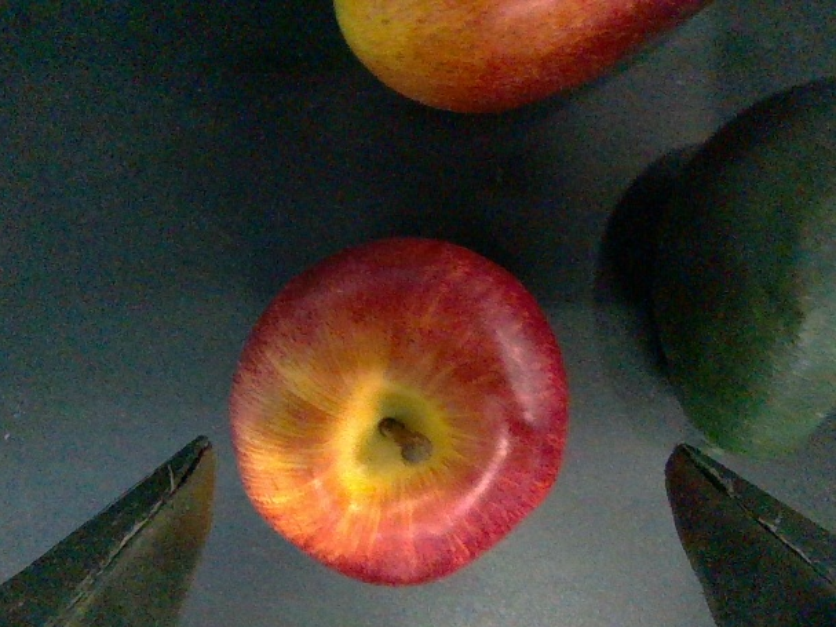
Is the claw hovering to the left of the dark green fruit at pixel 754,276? Yep.
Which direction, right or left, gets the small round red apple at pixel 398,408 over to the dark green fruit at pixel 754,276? Right.
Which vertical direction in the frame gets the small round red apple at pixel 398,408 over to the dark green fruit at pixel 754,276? Up.
